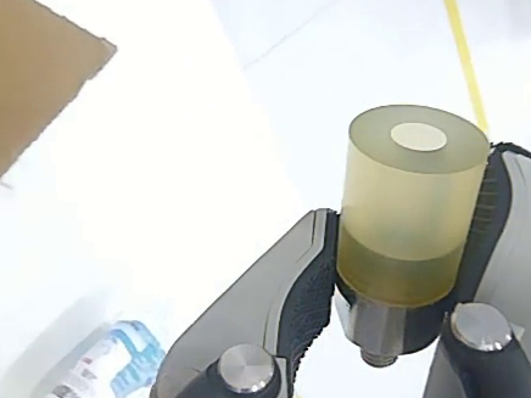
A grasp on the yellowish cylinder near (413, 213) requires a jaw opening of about 23 mm.
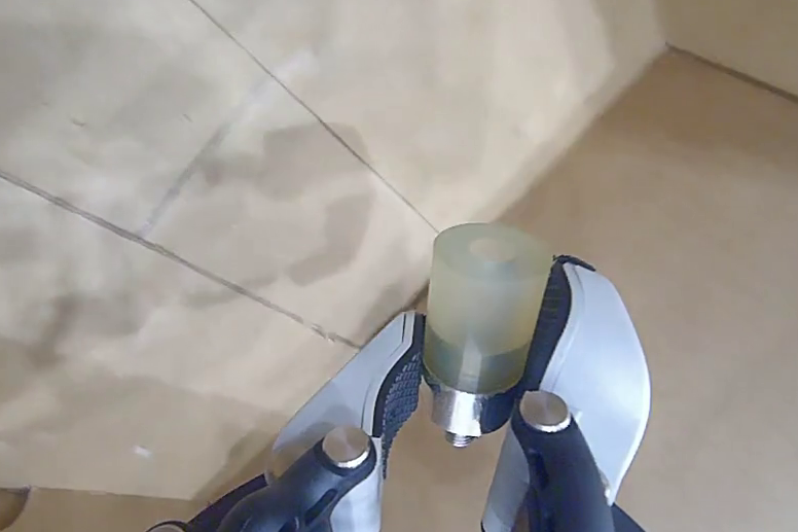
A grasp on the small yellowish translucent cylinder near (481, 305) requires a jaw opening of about 23 mm.
